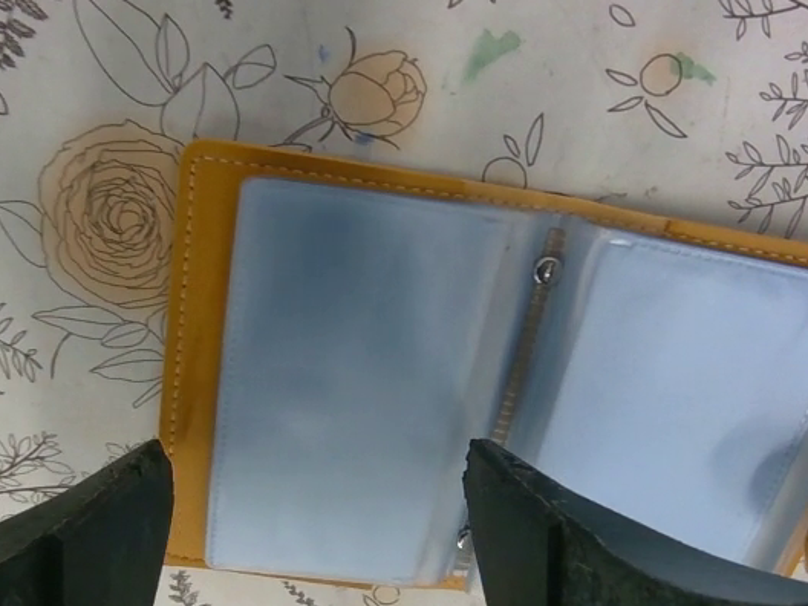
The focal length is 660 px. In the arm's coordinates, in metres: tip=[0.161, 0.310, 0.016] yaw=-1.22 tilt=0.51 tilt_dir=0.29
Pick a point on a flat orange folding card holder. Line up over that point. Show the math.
Flat orange folding card holder: pixel (193, 384)
Where the gripper would land: (317, 451)
Offset right in the image ≈ -0.028 m
Offset up in the image ≈ 0.014 m
Image right, in the arm's axes = (cos(yaw), sin(yaw)) = (cos(-1.22), sin(-1.22)) = (0.344, -0.939)
Image up, in the arm's axes = (-sin(yaw), cos(yaw)) = (0.939, 0.344)
Move = offset right · image right + offset up · image up = -0.028 · (0.344, -0.939) + 0.014 · (0.939, 0.344) = (0.004, 0.031) m
Goal = tip + move = (0.161, 0.310) + (0.004, 0.031) = (0.165, 0.341) m
Distance to move = √(0.004² + 0.031²) = 0.031 m
Lined up to begin with (within 0.02 m)? 0.031 ≥ 0.02, so no
